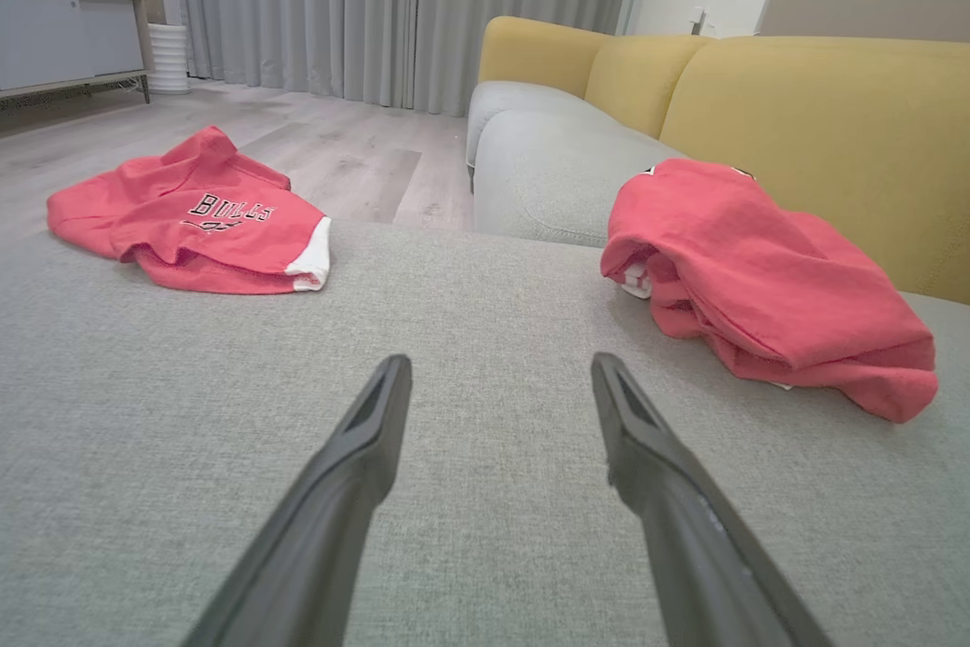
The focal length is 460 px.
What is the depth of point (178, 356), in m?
0.22
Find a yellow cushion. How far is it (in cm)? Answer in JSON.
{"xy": [919, 140], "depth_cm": 66.6}
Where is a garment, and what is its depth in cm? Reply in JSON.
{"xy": [761, 284], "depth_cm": 25.2}
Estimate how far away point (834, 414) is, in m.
0.25
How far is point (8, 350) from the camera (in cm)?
21.2
